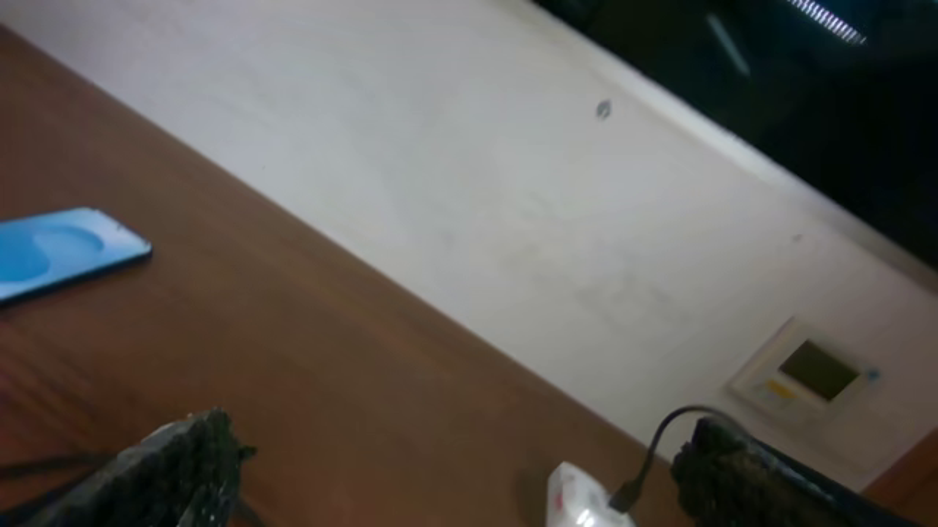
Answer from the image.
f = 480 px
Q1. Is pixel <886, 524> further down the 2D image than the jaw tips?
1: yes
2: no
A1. 1

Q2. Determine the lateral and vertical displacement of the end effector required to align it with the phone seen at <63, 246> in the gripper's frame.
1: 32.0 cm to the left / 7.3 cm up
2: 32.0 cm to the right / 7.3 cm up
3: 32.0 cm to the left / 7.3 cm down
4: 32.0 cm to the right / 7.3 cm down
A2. 3

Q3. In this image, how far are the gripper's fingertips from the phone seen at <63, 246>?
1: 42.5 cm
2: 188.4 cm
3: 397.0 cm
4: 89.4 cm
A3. 1

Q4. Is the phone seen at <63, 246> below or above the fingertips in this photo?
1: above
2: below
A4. 1

